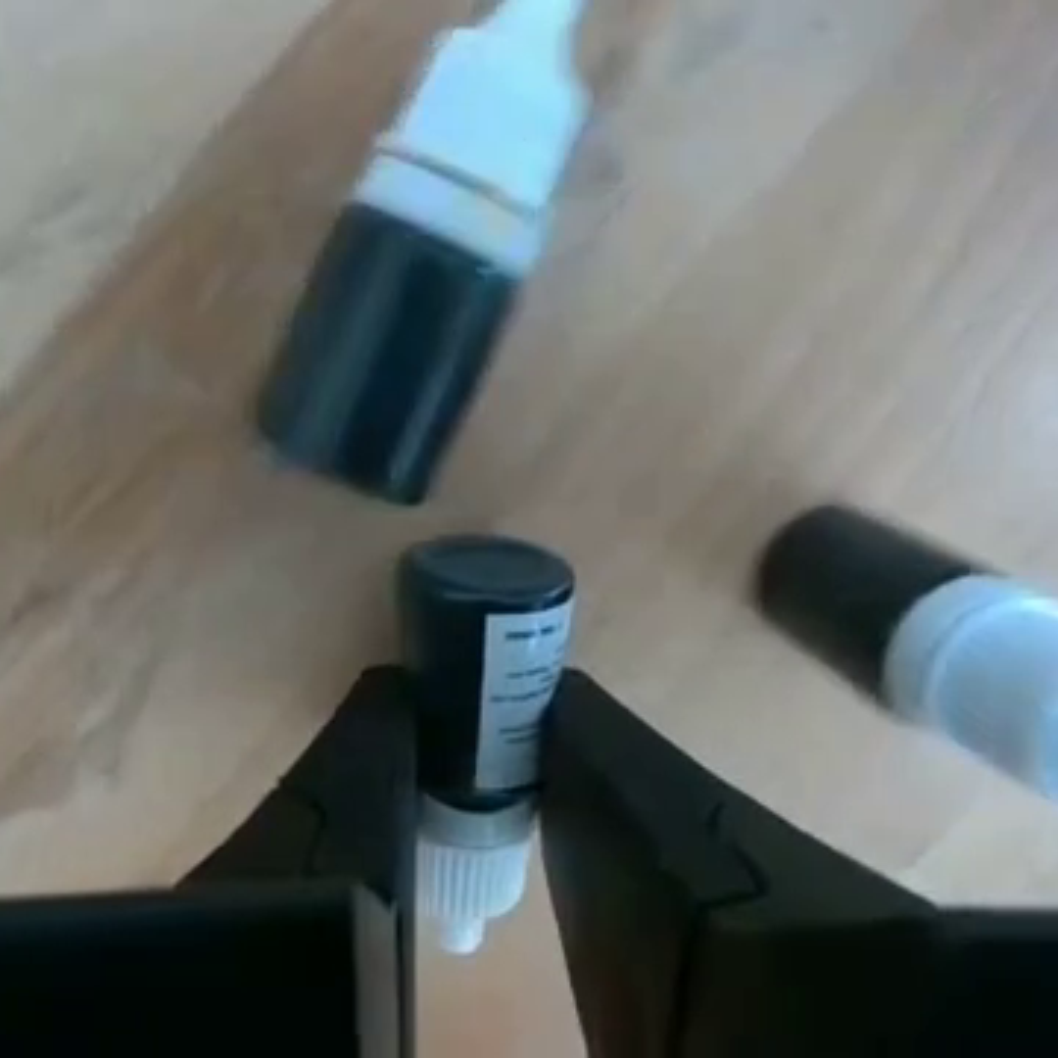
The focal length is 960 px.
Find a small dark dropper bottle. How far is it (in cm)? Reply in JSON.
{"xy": [436, 236], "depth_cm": 8.3}
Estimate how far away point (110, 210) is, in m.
0.093
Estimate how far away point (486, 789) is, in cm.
9.8
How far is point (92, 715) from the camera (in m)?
0.112
